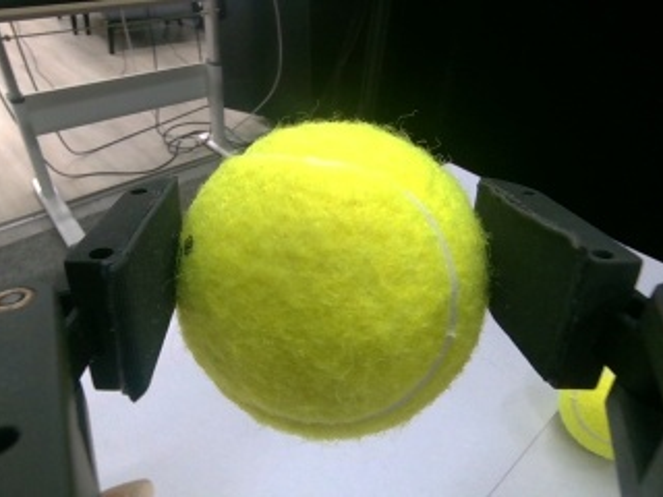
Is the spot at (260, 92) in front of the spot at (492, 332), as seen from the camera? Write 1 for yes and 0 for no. 0
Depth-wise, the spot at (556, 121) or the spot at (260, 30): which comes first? The spot at (556, 121) is the nearer one.
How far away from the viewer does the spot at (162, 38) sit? Roughly 3.65 m from the viewpoint.
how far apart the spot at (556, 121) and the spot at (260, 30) I'd say 1.26 m.
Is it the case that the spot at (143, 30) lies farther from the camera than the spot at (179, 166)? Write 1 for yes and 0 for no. 1
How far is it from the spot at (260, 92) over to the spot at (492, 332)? roughly 1.89 m
